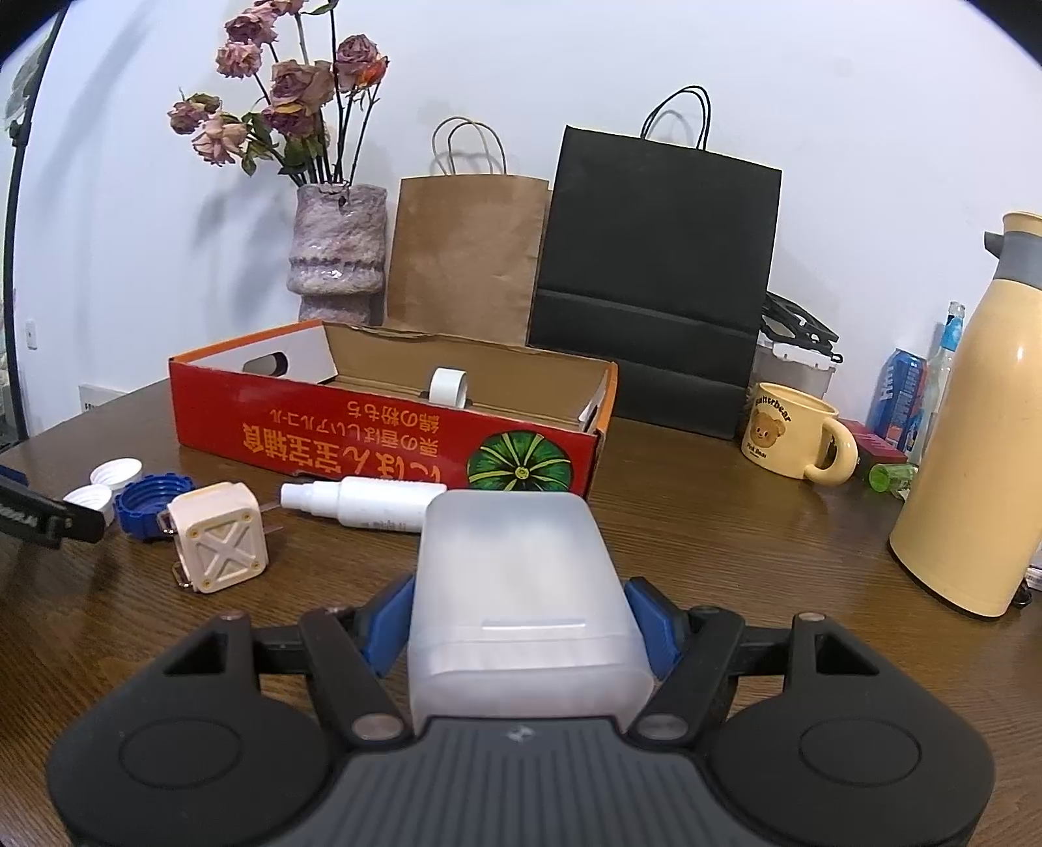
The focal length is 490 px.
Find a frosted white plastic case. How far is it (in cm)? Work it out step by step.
Location: (522, 619)
Opposite edges: (412, 610), (629, 608)
Span in pixels = √((629 − 412)² + (610 − 608)²) = 217 px
Physical span ≈ 5.0 cm
Distance from the camera = focal length × physical span / span in pixels = 490 × 5.0 / 217 = 11.3 cm
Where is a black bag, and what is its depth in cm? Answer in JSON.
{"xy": [660, 236], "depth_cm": 47.0}
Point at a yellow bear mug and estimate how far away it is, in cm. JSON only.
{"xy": [790, 433], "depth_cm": 43.4}
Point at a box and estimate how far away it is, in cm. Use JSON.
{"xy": [312, 398], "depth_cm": 27.7}
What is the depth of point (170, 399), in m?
0.416
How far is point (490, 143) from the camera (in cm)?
55.1
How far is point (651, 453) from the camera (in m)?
0.453
